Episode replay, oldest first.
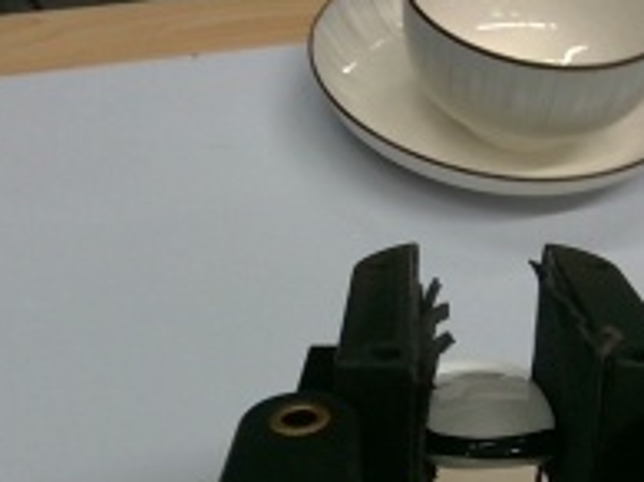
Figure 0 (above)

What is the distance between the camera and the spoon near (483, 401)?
approximately 0.094 m
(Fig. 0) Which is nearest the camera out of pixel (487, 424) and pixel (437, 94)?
pixel (487, 424)
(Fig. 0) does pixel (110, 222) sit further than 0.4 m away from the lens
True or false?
false
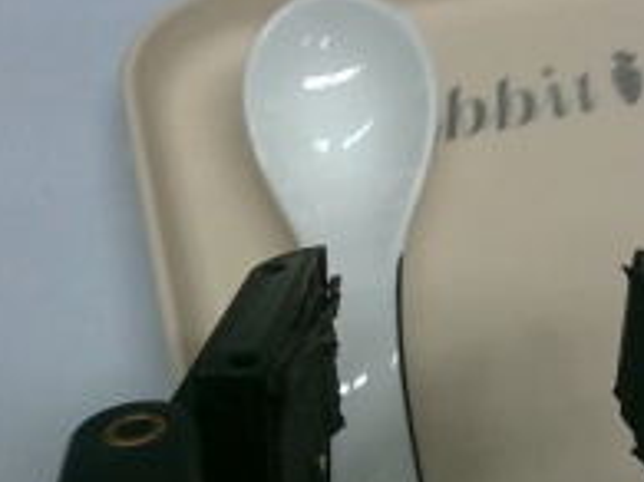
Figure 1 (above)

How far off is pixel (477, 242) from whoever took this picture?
approximately 0.158 m
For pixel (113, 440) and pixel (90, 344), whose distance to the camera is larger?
pixel (90, 344)
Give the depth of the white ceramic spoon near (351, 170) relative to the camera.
approximately 0.167 m
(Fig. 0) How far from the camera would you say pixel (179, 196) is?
approximately 0.313 m
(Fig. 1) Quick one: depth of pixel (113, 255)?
approximately 0.164 m
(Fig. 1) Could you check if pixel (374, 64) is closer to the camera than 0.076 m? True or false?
false
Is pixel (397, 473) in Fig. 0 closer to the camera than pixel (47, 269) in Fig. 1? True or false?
true
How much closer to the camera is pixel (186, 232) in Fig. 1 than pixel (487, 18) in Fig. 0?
0.171 m
